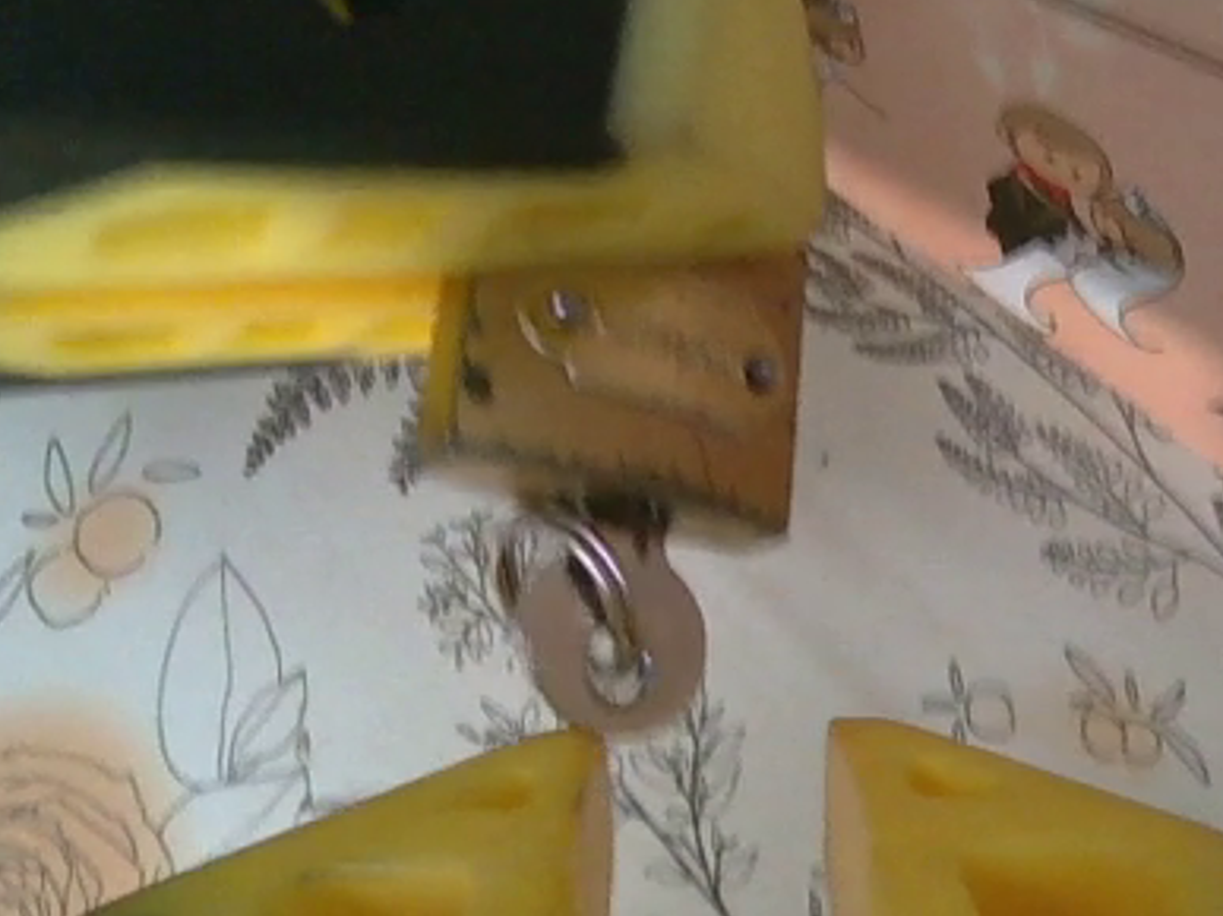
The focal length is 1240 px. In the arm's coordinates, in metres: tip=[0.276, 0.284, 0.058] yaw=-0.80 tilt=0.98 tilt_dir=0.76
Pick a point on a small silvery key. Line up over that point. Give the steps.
Small silvery key: pixel (608, 633)
Spot straight below the gripper: (712, 861)
Error right in the picture ≈ -0.008 m
Error up in the picture ≈ 0.009 m
Picture right, in the arm's axes = (cos(yaw), sin(yaw)) = (cos(-0.80), sin(-0.80)) = (0.697, -0.717)
Picture up, in the arm's axes = (-sin(yaw), cos(yaw)) = (0.717, 0.697)
Move = error right * picture right + error up * picture up = -0.008 * (0.697, -0.717) + 0.009 * (0.717, 0.697) = (0.001, 0.012) m
Goal = tip + move = (0.276, 0.284) + (0.001, 0.012) = (0.277, 0.296) m
Length of the move = sqrt(0.001^2 + 0.012^2) = 0.012 m
Lined up before moving (within 0.02 m)? 0.012 < 0.02, so yes
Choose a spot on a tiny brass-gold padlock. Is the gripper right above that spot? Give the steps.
Tiny brass-gold padlock: pixel (624, 390)
Spot straight below the gripper: (712, 861)
Error right in the picture ≈ -0.007 m
Error up in the picture ≈ 0.023 m
Picture right, in the arm's axes = (cos(yaw), sin(yaw)) = (cos(-0.80), sin(-0.80)) = (0.697, -0.717)
Picture up, in the arm's axes = (-sin(yaw), cos(yaw)) = (0.717, 0.697)
Move = error right * picture right + error up * picture up = -0.007 * (0.697, -0.717) + 0.023 * (0.717, 0.697) = (0.012, 0.021) m
Goal = tip + move = (0.276, 0.284) + (0.012, 0.021) = (0.288, 0.305) m
Length of the move = sqrt(0.012^2 + 0.021^2) = 0.024 m
Lined up (within 0.02 m)? 0.024 >= 0.02, so no
